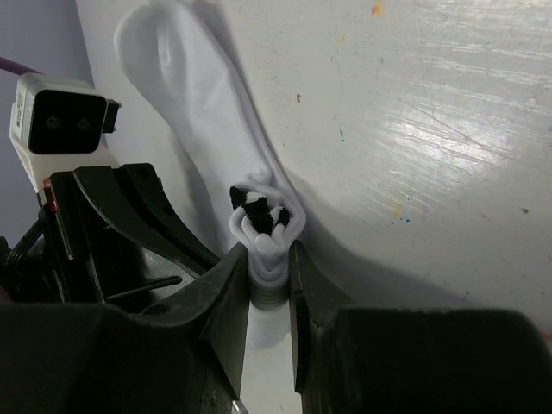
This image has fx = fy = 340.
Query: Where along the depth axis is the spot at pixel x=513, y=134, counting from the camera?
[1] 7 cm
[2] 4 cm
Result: 1
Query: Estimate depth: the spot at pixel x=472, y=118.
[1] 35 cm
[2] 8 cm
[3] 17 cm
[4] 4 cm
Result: 2
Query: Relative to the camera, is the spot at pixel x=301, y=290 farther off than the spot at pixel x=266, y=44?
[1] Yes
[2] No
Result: 2
